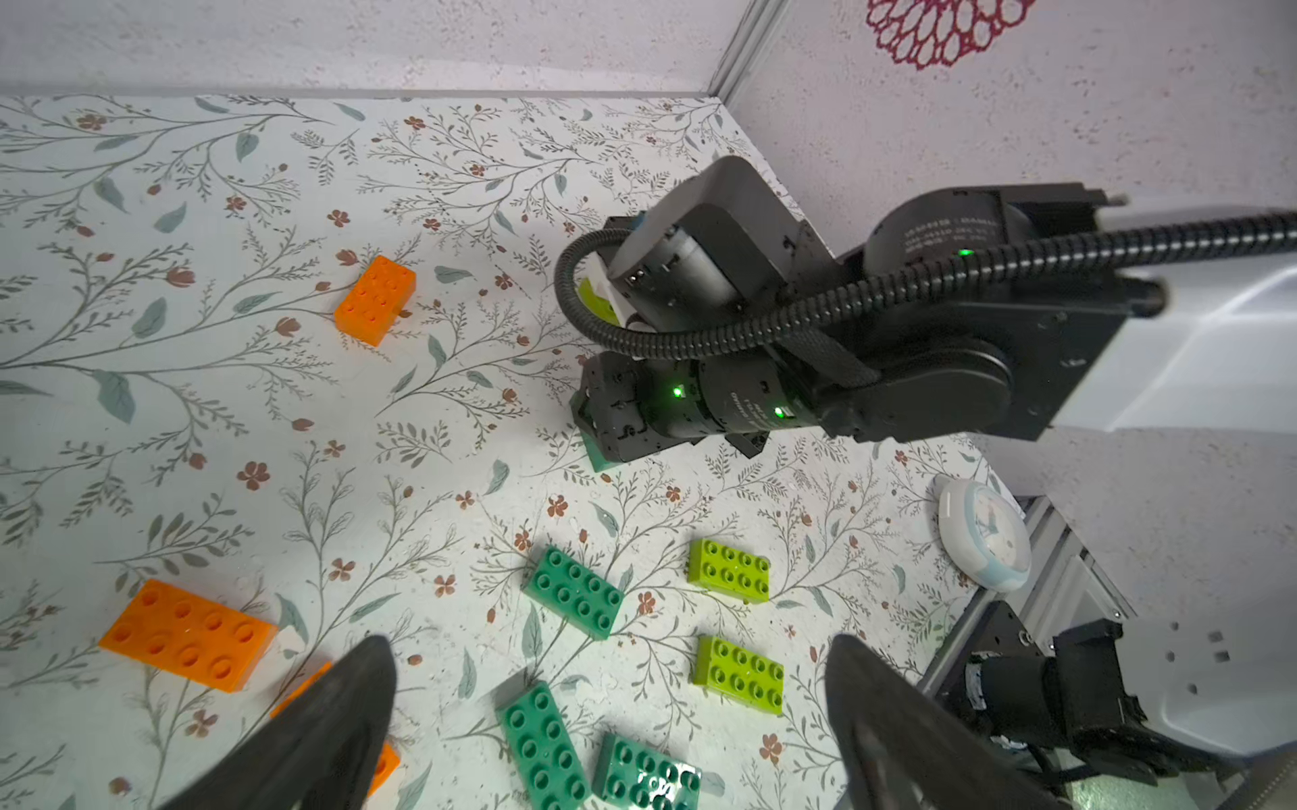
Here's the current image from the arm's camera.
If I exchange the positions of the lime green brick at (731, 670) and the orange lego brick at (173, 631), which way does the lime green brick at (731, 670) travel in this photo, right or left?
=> Left.
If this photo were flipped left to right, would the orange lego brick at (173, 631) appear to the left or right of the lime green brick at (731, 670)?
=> Right.
